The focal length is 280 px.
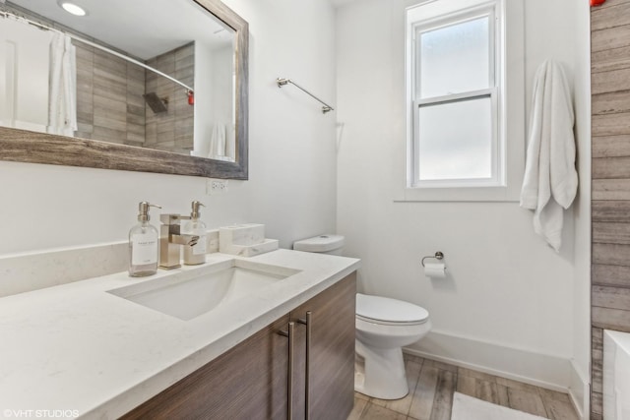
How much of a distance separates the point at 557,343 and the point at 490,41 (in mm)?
1909

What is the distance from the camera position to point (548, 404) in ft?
4.87

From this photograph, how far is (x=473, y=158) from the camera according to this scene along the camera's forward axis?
192 cm

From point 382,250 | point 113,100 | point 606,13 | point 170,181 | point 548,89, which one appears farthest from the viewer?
point 382,250

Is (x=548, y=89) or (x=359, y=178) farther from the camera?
(x=359, y=178)

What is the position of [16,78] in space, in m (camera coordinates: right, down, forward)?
(-0.75, -0.33, 0.71)

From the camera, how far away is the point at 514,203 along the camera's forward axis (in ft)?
5.57

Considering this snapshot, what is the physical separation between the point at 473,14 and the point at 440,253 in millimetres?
1625

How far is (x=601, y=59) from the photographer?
127 cm

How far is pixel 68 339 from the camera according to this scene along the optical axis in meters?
0.49

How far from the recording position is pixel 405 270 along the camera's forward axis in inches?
78.5

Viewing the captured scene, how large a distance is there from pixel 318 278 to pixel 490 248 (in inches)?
54.8

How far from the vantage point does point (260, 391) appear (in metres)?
0.65

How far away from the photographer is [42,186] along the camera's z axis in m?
0.76

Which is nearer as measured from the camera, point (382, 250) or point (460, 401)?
point (460, 401)

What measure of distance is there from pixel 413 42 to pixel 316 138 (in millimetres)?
1017

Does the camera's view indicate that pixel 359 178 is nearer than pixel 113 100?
No

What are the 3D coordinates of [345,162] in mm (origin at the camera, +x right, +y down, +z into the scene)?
(236, -372, 2232)

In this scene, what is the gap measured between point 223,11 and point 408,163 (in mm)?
1405

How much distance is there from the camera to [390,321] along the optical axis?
1420 mm

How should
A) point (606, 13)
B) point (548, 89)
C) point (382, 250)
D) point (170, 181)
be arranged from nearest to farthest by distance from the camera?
point (170, 181) → point (606, 13) → point (548, 89) → point (382, 250)

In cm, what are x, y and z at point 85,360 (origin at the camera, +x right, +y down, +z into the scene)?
(-35, 23, 43)

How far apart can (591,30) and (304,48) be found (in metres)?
1.46
